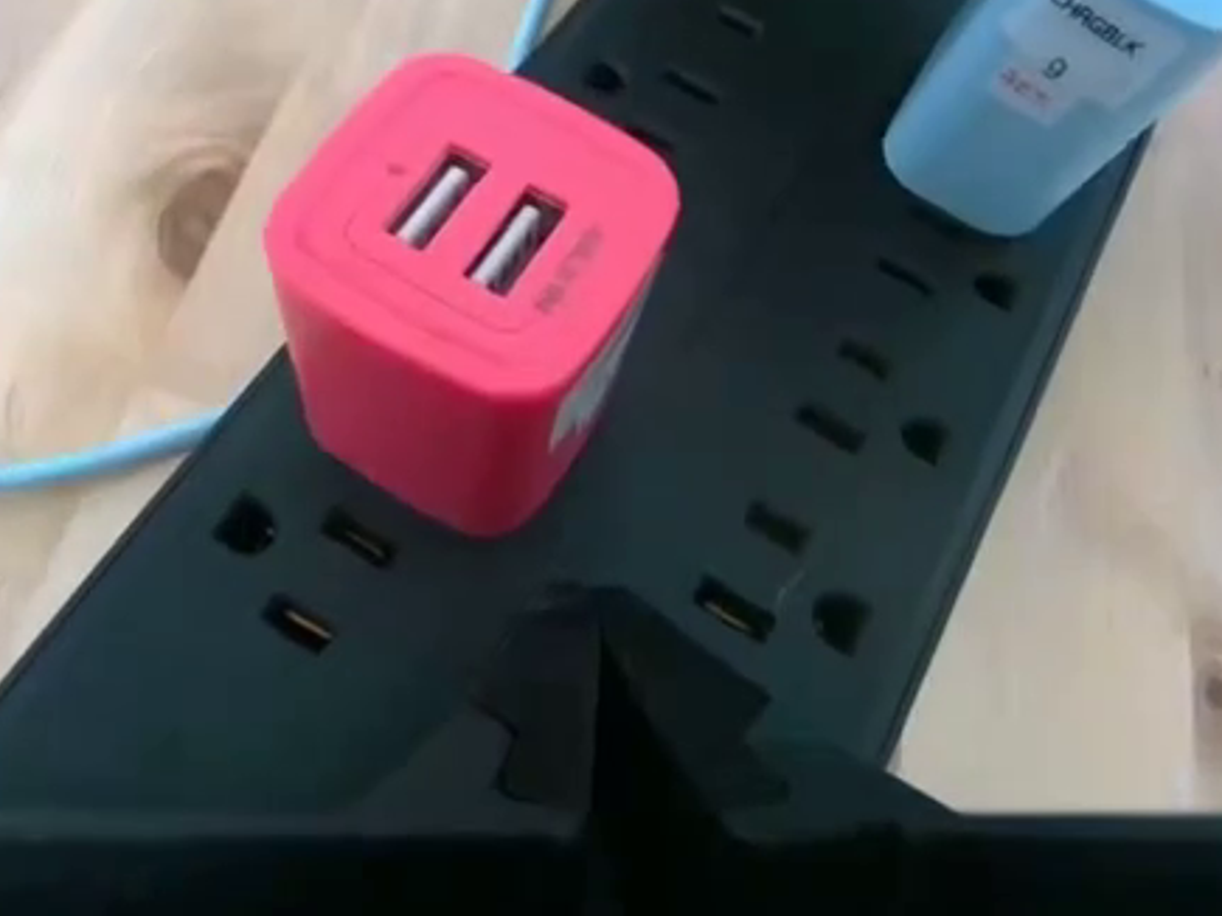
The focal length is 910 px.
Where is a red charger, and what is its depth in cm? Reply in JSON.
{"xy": [470, 226], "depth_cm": 9.9}
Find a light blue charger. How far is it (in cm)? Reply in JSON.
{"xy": [1088, 37], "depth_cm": 12.1}
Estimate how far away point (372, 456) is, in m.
0.119
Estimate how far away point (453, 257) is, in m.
0.097
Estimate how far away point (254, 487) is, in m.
0.124
